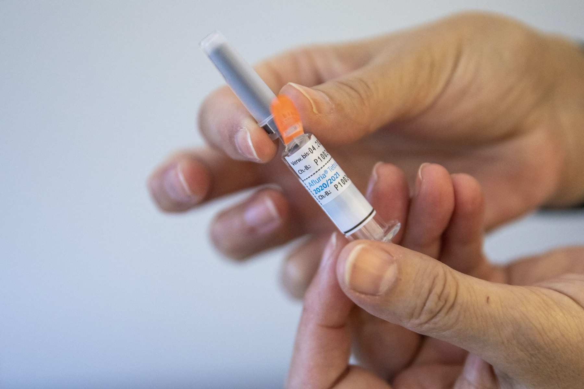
Before I do anything, I need to know how wide the prefilled syringe is. Reply in plain English.
Answer:
The real-world width of the prefilled syringe is close to 1.1cm.
How far is the prefilled syringe from me, looking through this camera? Reply in plain English.
Answer:
The prefilled syringe sits 18.5cm from the camera.
